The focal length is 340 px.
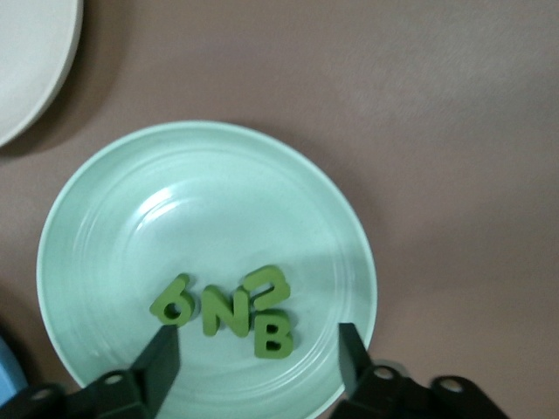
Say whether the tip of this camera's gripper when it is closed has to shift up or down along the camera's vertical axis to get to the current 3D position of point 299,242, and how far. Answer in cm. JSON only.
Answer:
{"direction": "up", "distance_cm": 4.1}

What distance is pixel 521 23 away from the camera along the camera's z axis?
183 millimetres

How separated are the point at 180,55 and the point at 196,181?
7.5cm

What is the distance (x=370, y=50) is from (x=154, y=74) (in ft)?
0.420

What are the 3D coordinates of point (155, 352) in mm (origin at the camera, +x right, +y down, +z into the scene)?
(-47, 53, 126)

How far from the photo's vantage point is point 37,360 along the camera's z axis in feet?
0.799

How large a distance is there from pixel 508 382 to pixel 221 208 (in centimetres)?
21.8

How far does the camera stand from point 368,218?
0.207 m

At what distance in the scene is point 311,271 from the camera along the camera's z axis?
0.688 feet

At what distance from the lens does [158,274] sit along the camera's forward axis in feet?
0.721

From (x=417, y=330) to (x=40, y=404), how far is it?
0.654ft

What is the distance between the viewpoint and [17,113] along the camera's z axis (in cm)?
20.0

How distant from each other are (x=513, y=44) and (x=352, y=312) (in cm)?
17.5

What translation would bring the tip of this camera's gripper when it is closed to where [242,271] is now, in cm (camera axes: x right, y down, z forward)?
(-1.4, -2.1, 5.1)

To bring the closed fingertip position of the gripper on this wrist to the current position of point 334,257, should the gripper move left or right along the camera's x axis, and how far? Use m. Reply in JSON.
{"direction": "right", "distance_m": 0.042}

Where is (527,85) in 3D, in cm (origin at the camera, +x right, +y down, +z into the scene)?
(13.8, -7.1, 18.8)

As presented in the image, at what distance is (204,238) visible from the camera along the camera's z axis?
213 millimetres

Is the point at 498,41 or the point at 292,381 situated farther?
the point at 292,381

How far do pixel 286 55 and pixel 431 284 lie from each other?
164 mm

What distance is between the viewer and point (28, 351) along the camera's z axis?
0.243 meters

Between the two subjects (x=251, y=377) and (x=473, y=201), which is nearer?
(x=473, y=201)

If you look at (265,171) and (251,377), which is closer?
(265,171)

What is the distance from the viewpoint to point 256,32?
0.194m

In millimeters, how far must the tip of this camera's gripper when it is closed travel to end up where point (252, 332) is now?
61

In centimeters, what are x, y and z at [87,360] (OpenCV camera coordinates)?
(-12.4, 9.6, 21.4)
